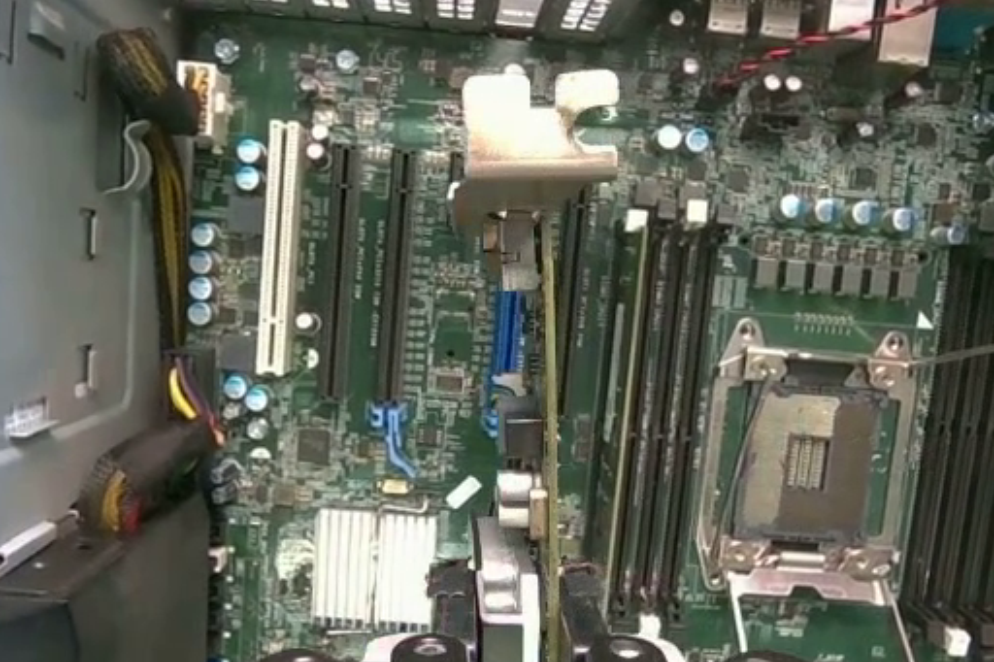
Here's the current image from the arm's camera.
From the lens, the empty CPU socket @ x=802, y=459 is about 11.2 in away.
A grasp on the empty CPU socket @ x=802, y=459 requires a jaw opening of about 3.1 in.
